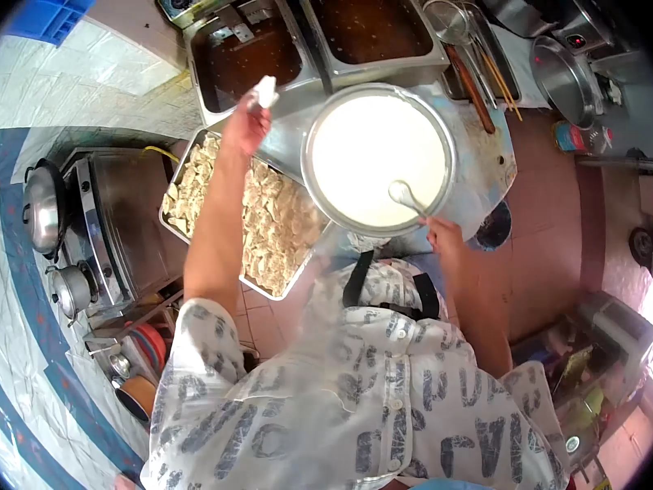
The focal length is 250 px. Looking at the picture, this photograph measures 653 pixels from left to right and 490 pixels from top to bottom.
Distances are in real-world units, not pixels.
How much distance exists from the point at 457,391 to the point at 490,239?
1.11 meters

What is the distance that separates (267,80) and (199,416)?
50.5 centimetres

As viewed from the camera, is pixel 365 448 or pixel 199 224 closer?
pixel 365 448

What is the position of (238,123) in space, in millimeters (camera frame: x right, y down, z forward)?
(-150, -212, 380)

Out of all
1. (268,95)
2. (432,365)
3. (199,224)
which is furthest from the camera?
(268,95)

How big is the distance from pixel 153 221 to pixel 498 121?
5.324ft

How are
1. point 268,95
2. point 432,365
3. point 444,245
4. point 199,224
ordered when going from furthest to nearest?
1. point 444,245
2. point 268,95
3. point 199,224
4. point 432,365

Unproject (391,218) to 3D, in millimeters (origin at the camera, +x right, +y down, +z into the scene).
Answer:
(268, -112, 1008)

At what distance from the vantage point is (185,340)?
231 millimetres

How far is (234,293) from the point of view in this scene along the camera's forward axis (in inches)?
14.28

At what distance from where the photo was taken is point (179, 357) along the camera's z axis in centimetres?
21.7

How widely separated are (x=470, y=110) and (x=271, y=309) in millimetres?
1535

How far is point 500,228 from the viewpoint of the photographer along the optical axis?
1132 millimetres

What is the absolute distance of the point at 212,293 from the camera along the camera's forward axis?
1.089ft

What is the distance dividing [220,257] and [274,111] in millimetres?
480

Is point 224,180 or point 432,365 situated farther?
point 224,180

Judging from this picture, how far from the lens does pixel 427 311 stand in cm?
36.0

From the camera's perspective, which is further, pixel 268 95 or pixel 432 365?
pixel 268 95

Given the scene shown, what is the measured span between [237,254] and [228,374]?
197 mm

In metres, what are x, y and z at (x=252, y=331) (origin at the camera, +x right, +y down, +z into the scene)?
(-0.527, 0.609, 1.655)

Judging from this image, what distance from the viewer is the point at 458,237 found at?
44.4cm

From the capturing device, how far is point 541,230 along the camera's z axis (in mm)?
1406

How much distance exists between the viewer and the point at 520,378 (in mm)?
260
